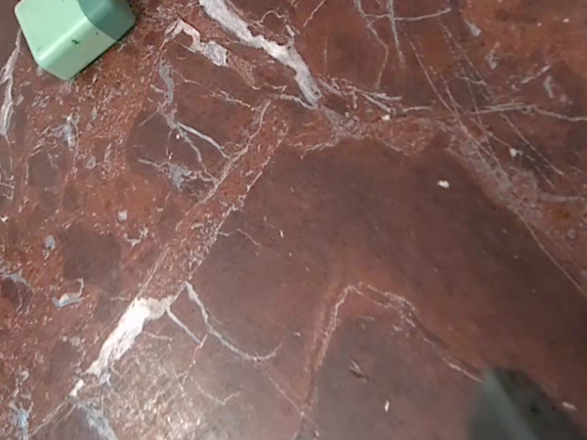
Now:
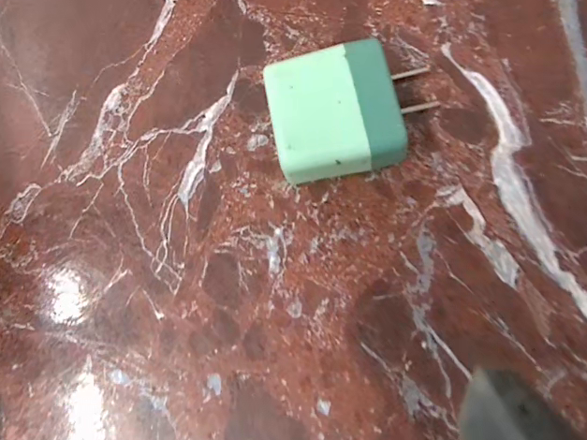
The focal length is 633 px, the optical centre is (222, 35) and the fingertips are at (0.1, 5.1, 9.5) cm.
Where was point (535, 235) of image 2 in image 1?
[233, 23]
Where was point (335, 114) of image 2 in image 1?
[62, 11]
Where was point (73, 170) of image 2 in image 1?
out of view
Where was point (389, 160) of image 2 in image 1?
[120, 26]
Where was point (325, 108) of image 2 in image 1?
[55, 10]
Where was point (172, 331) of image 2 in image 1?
[15, 225]
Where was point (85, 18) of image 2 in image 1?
out of view
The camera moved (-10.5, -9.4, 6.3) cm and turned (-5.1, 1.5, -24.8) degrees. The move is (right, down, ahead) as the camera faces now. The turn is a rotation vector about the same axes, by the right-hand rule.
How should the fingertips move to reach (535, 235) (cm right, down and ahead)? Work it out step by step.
Same point in image 1: (233, 23)
Lens distortion: small
With the camera's turn undone = (233, 23) rotated by (5.1, -1.5, 24.8) degrees = (233, -30)
Disparity in x = 233 - 535 = -302 px
Pixels from centre = 233 - 222 = 11 px
Depth = (focal length * move right - pixels from centre * move ahead) / disparity = (633 * (-10.5) - 11 * 6.3) / (-302) = (-6646.5 - 69.3) / (-302) = -6715.8 / (-302) = 22.2 cm
Right of the camera ≈ 11.1 cm
Down from the camera ≈ 6.6 cm
Offset = (right, down, depth) - fingertips = (11.1, 6.6, 22.2) - (0.1, 5.1, 9.5) = (11.0, 1.5, 12.7) cm
Between the fingers? no
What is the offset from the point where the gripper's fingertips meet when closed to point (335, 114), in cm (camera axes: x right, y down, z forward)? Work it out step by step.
Same point in image 1: (62, 11)
Lens distortion: small
With the camera's turn undone = (62, 11) rotated by (5.1, -1.5, 24.8) degrees = (80, -114)
Disparity in x = 80 - 335 = -255 px
Pixels from centre = 80 - 222 = -142 px
Depth = (focal length * move right - pixels from centre * move ahead) / disparity = (633 * (-10.5) - (-142) * 6.3) / (-255) = (-6646.5 - (-894.6)) / (-255) = -5751.9 / (-255) = 22.6 cm
Right of the camera ≈ 4.1 cm
Down from the camera ≈ 2.6 cm
Offset = (right, down, depth) - fingertips = (4.1, 2.6, 22.6) - (0.1, 5.1, 9.5) = (4.0, -2.5, 13.1) cm
Between the fingers? no
